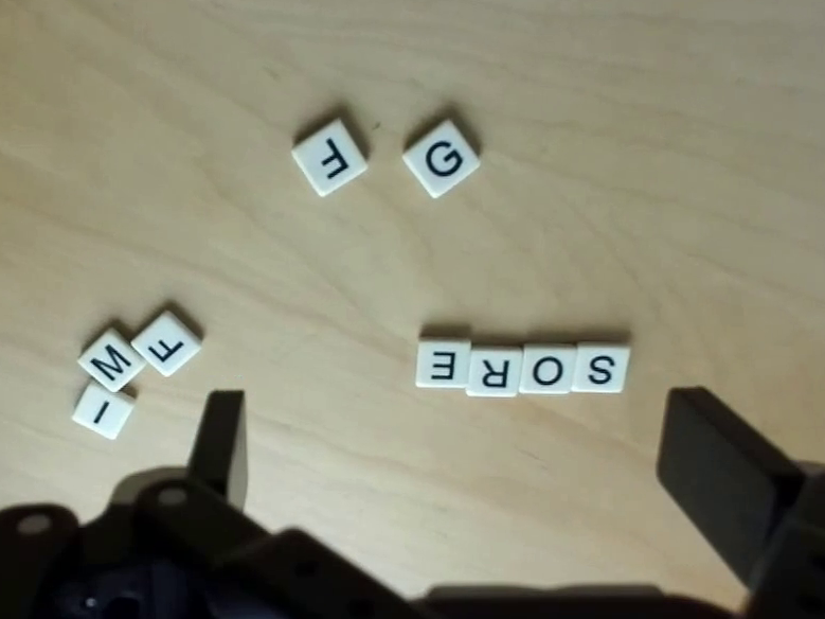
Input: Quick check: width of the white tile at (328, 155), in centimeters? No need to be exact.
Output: 2
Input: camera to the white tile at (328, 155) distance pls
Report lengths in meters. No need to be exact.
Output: 0.25
